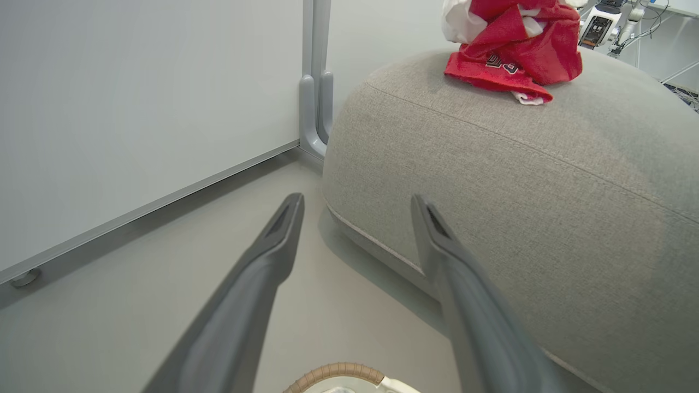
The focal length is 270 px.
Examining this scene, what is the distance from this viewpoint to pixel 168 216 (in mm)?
536

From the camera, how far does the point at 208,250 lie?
491 mm

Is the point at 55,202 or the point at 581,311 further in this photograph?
the point at 55,202

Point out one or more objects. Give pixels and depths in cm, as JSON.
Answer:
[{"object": "grey post", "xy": [313, 82], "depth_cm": 62.2}]

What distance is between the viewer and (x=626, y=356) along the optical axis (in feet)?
0.85

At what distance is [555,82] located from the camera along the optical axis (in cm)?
32.4

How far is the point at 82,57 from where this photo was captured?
305 mm

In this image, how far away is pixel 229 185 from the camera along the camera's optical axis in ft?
2.08

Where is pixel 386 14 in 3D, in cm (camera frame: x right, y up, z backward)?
(10.2, 48.4, -72.8)

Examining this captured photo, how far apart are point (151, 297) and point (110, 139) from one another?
251 mm

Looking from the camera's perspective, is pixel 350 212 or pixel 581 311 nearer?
pixel 581 311

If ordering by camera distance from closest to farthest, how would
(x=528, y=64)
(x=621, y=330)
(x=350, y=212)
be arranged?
1. (x=621, y=330)
2. (x=528, y=64)
3. (x=350, y=212)

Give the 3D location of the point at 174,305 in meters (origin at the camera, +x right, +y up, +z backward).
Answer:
(-0.276, -0.185, -0.407)

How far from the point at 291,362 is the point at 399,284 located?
0.738 feet

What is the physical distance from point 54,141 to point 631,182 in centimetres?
65.2

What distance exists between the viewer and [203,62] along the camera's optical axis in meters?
0.42

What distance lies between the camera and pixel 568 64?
0.32 m

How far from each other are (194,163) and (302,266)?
283 mm
